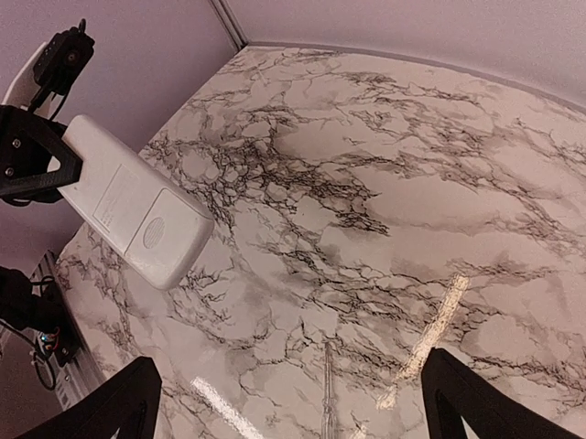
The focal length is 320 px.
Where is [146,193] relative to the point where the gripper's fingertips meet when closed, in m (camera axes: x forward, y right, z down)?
(0.071, -0.081, -0.065)

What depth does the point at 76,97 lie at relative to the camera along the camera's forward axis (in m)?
0.53

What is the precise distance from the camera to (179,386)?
33.0 cm

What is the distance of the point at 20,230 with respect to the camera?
0.54m

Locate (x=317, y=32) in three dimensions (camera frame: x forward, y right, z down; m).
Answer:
(0.597, 0.068, -0.397)

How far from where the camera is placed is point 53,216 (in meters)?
0.59

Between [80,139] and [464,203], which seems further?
[464,203]

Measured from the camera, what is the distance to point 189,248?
15.9 centimetres

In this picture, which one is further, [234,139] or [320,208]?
[234,139]

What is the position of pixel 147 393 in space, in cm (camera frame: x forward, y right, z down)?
(8.3, -4.4, 5.6)

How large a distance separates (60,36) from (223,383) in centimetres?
37.2

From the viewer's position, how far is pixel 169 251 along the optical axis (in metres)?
0.16

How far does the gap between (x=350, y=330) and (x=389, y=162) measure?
0.708ft

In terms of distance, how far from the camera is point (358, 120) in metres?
0.45

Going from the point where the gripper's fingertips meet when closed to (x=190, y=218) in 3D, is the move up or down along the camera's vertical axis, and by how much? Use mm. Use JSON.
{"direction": "up", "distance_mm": 51}

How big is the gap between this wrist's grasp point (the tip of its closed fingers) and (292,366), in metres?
0.23

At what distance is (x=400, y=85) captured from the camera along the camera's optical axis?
1.489ft

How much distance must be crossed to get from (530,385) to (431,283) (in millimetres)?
151

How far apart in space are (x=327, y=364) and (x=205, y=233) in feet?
0.68

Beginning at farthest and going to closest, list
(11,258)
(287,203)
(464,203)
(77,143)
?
(11,258)
(287,203)
(464,203)
(77,143)

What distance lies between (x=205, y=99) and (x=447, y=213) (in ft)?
1.78

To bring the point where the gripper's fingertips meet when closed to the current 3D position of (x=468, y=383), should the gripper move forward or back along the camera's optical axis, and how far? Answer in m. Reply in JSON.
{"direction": "back", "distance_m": 0.026}

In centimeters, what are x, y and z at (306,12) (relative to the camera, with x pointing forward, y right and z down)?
(56.4, 4.3, -42.9)

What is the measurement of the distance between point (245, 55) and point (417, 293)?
65.5 centimetres

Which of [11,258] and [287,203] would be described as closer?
[287,203]

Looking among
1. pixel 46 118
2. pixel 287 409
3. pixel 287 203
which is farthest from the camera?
pixel 287 203

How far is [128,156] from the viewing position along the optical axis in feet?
0.55
